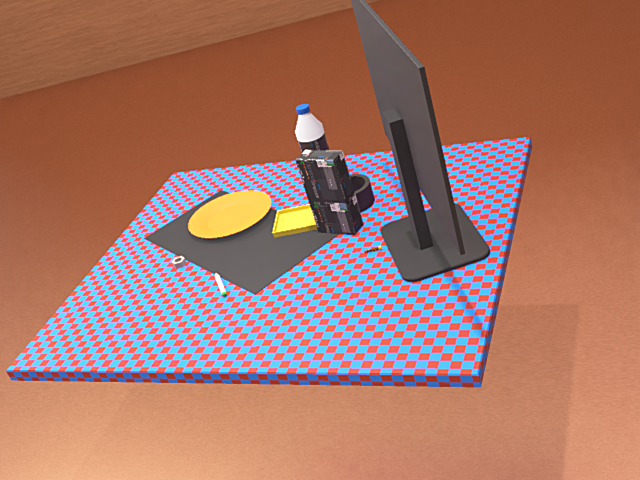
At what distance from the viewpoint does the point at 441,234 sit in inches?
64.00

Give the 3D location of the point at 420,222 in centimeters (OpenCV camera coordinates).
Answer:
(18.7, -3.3, 156.9)

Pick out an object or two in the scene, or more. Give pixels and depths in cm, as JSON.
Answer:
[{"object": "monitor", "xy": [415, 160], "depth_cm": 148.5}, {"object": "plate", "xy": [229, 214], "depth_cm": 194.5}]

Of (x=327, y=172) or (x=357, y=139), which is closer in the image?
(x=327, y=172)

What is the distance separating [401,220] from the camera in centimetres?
170.9

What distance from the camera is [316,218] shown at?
1.752 metres

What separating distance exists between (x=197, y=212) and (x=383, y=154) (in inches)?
18.08

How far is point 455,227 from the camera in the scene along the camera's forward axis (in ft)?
4.304

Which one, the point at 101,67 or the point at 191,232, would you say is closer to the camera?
the point at 191,232

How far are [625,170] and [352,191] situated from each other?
1.474 metres

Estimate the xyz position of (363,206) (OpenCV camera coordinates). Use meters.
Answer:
(0.093, -0.071, 1.796)

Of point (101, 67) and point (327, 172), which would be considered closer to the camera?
point (327, 172)

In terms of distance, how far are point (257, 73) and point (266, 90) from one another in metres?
0.306

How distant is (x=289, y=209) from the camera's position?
6.143 feet

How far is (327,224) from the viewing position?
174.6cm

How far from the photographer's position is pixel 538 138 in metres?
3.166

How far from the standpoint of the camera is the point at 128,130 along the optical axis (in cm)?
444.5

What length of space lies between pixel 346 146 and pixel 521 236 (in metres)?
1.109
